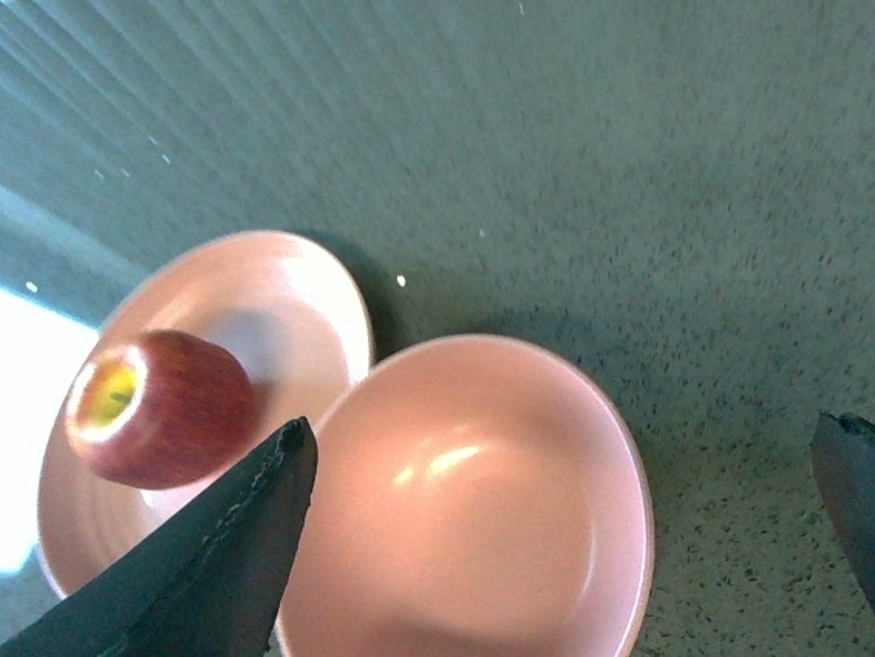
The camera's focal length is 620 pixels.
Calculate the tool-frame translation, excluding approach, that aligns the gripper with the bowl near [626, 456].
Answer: To line the gripper up with the bowl near [626, 456] in its own frame, it should move 3.3 centimeters right and 7.1 centimeters down.
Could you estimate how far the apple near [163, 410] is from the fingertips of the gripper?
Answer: About 22.6 centimeters from the apple near [163, 410].
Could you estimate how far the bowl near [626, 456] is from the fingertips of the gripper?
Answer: About 10.2 centimeters from the bowl near [626, 456].
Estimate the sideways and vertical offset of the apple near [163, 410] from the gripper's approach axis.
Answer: The gripper should go 15.2 centimeters left and 10.7 centimeters down.
